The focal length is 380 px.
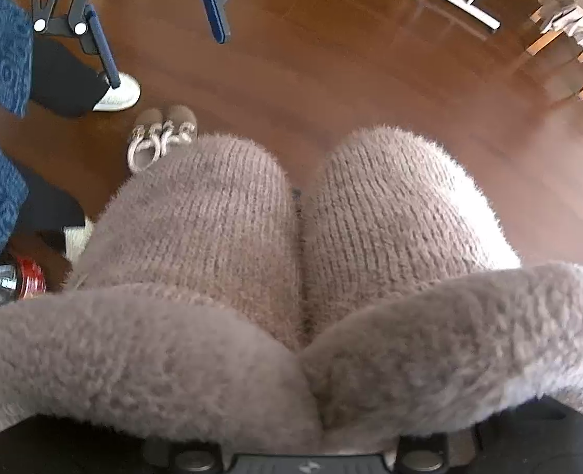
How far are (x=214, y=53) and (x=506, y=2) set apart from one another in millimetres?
1722

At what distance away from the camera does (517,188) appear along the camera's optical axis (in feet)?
4.542

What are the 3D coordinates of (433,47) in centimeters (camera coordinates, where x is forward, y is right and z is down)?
(146.4, 60.5, -82.8)

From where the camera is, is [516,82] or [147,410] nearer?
[147,410]

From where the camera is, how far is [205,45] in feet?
4.159

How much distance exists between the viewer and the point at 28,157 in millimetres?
1077

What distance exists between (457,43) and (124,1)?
1.452m

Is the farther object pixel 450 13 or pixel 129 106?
pixel 450 13

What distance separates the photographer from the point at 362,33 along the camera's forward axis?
4.594ft

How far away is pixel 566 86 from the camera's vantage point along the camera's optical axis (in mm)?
1631

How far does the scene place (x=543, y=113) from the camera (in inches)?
60.15

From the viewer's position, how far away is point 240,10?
4.348 feet

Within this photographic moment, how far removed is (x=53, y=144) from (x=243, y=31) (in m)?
0.788

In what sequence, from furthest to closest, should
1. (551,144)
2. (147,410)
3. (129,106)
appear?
(551,144) → (129,106) → (147,410)

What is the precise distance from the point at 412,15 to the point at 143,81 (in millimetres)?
1173

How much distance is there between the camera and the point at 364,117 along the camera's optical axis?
1313mm

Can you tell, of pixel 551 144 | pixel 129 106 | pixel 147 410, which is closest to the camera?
pixel 147 410

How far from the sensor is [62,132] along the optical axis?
111.6 cm

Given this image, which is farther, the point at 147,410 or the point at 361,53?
the point at 361,53

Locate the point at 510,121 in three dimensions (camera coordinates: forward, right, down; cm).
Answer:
(146.0, 95.3, -51.9)

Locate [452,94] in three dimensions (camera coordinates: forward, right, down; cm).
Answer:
(142.2, 65.3, -58.9)

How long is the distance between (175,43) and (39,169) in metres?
0.650

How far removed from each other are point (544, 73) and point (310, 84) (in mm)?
1340
